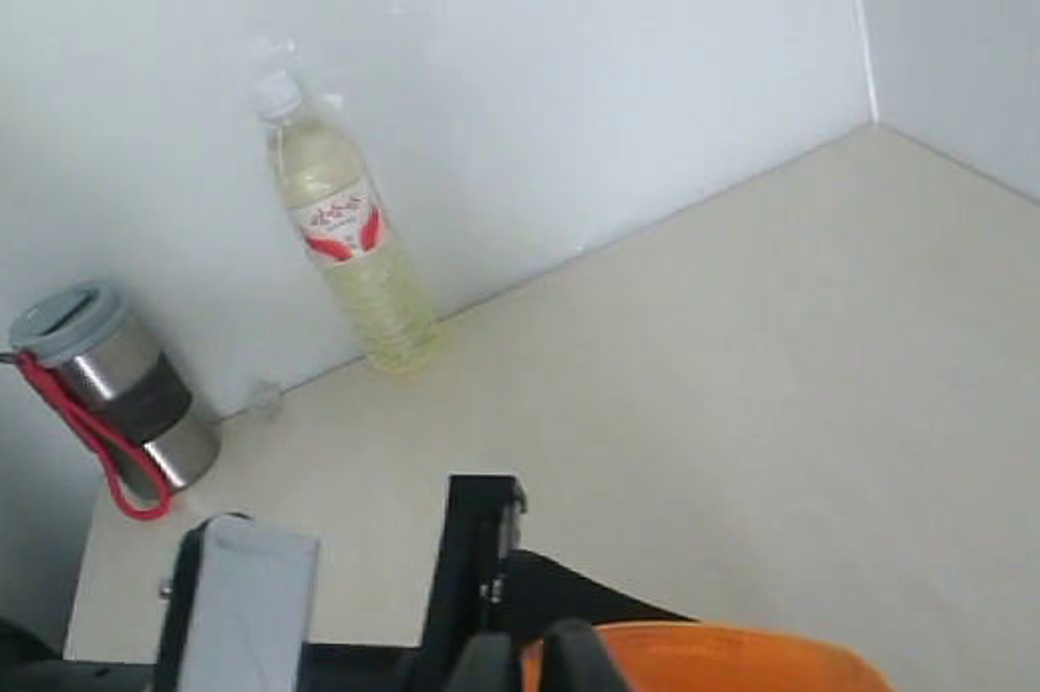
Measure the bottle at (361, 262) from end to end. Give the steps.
Physical size ≈ 23.5 cm
Opposite edges: (272, 73), (411, 368)
Apparent size = √((411 − 272)² + (368 − 73)²) = 326 px
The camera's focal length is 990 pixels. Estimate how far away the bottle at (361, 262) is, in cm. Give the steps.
Depth = focal length × physical size / apparent size = 990 × 23.5 / 326 = 71.4 cm
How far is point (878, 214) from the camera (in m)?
0.740
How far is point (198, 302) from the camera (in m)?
0.765
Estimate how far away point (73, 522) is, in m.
0.840
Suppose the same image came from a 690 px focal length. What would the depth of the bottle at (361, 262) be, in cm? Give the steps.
Depth = focal length × physical size / apparent size = 690 × 23.5 / 326 = 49.7 cm
